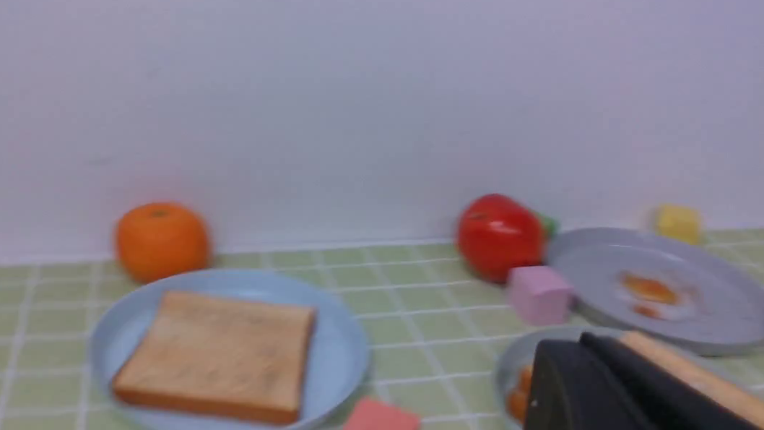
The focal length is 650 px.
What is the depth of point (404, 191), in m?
0.622
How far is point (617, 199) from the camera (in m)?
0.674
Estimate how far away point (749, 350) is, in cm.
50.7
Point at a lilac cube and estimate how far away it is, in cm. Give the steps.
Pixel: (539, 290)
Edges: (506, 295), (571, 295)
Size in pixels = 571 - 506 = 65 px
Real size ≈ 5.1 cm
Distance from the camera = focal length * real size / size in pixels = 650 * 5.1 / 65 = 51.0 cm
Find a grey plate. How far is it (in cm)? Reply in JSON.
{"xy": [719, 321], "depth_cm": 53.9}
